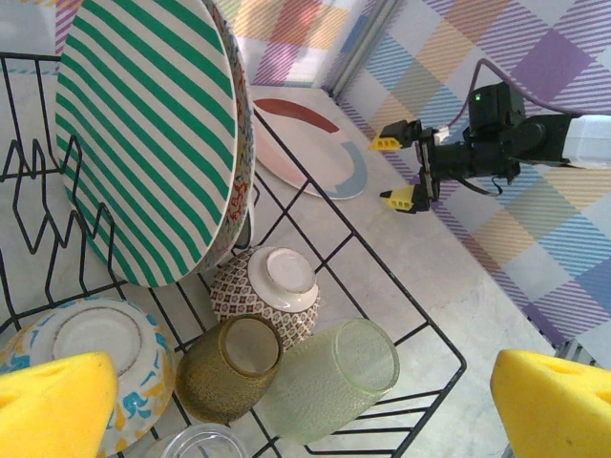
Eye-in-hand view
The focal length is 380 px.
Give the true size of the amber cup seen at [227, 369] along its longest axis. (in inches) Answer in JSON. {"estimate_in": 3.8}
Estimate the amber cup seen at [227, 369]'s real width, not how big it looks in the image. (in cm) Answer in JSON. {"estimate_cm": 6.3}
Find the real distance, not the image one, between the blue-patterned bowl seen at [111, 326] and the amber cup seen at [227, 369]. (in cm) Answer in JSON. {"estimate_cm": 8.6}
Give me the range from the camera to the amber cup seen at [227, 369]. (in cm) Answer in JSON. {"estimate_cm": 25.7}
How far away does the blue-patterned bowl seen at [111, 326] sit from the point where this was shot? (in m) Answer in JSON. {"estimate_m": 0.256}
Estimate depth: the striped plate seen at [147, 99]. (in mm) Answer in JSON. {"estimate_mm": 287}
